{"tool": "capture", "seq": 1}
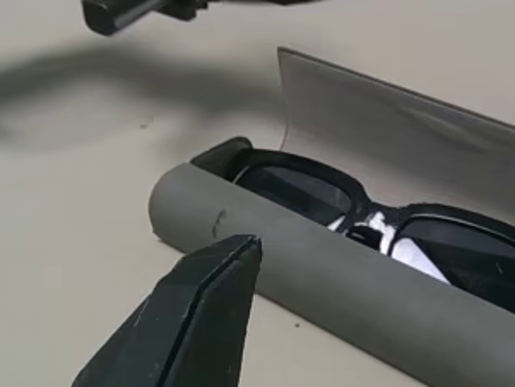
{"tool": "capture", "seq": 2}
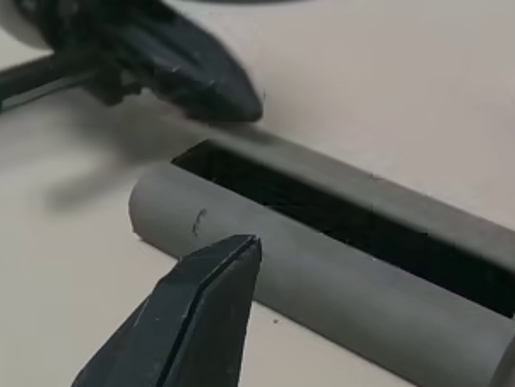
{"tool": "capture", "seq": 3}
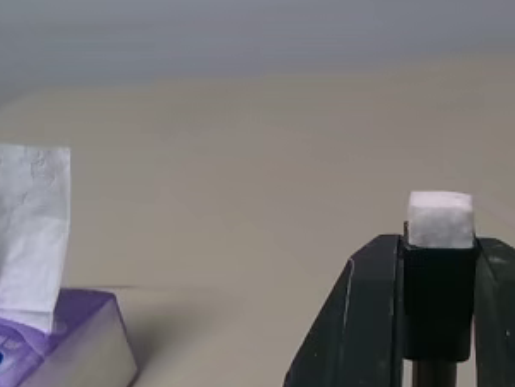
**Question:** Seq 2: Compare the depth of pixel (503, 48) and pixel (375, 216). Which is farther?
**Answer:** Pixel (503, 48).

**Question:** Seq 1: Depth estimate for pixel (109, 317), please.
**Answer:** 9 in.

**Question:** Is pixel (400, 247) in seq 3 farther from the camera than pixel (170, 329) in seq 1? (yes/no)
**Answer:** Yes.

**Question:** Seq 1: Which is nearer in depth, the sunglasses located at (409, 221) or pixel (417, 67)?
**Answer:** The sunglasses located at (409, 221).

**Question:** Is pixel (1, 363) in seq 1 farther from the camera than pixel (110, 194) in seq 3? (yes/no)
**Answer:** No.

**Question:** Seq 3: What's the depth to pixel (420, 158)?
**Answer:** 27 in.

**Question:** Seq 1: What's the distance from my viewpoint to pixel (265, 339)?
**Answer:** 9 in.

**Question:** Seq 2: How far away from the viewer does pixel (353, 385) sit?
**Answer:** 8 in.

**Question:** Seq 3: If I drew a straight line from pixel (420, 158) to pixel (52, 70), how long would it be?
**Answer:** 48 in.

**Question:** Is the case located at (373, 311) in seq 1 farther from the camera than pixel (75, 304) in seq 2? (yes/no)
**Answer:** No.

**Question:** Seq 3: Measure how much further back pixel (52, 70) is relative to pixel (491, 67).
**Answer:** 29 in.

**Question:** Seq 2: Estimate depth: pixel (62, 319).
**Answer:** 9 in.

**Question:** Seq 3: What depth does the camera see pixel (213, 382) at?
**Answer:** 17 in.

